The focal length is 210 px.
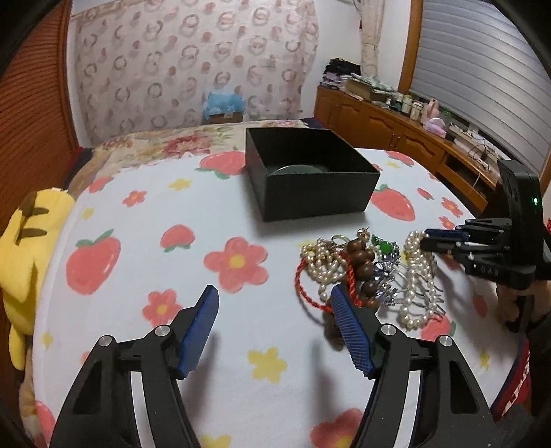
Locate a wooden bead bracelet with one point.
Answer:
(362, 262)

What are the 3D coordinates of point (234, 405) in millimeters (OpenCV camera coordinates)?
(-26, 109, 101)

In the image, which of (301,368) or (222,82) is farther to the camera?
(222,82)

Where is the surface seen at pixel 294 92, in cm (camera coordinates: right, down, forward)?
(19.2, -142.9, 177.6)

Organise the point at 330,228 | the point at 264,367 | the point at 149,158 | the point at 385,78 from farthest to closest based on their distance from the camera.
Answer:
the point at 385,78 → the point at 149,158 → the point at 330,228 → the point at 264,367

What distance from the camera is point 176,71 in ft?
4.210

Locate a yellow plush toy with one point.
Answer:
(24, 241)

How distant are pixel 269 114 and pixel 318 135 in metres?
1.932

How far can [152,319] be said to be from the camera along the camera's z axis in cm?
13.4

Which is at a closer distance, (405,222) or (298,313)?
(298,313)

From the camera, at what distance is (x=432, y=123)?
975 mm

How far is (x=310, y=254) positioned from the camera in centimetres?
19.1

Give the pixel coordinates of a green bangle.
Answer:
[300,169]

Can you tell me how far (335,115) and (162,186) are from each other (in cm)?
200.2

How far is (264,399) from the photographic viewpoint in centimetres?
10.6

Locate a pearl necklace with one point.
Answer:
(418, 276)

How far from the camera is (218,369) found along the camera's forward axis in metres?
0.117

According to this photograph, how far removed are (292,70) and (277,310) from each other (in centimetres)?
220.3

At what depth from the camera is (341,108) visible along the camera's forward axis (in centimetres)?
165.5

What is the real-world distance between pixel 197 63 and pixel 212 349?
2.078 metres

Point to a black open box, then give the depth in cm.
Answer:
(310, 193), 20.1 cm

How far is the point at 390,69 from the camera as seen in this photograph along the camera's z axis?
4.324 feet

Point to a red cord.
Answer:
[298, 281]
